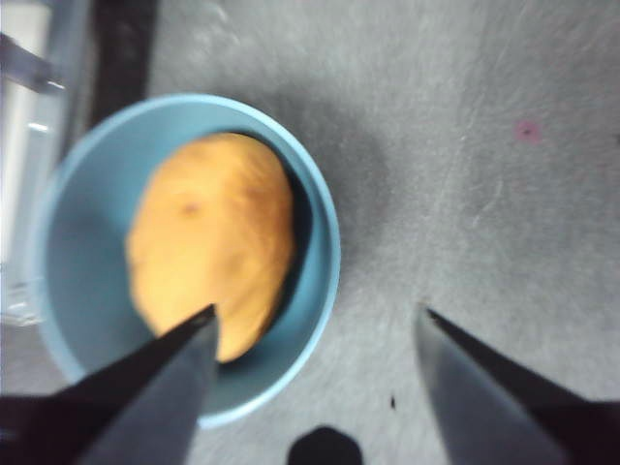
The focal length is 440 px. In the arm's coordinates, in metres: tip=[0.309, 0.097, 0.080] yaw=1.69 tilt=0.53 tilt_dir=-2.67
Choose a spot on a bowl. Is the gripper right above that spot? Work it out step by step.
Bowl: pixel (329, 243)
Going straight down, the gripper lands at: (329, 310)
Gap right in the picture: about -0.001 m
Gap up in the picture: about 0.024 m
Picture right, in the arm's axes = (cos(yaw), sin(yaw)) = (cos(1.69), sin(1.69)) = (-0.119, 0.993)
Picture up, in the arm's axes = (-sin(yaw), cos(yaw)) = (-0.993, -0.119)
Move = gap right * picture right + gap up * picture up = -0.001 * (-0.119, 0.993) + 0.024 * (-0.993, -0.119) = (-0.024, -0.004) m
New position = tip + move = (0.309, 0.097) + (-0.024, -0.004) = (0.285, 0.093) m
Length of the move = sqrt((-0.024)^2 + (-0.004)^2) = 0.024 m
Lined up (within 0.02 m)? 0.024 >= 0.02, so no
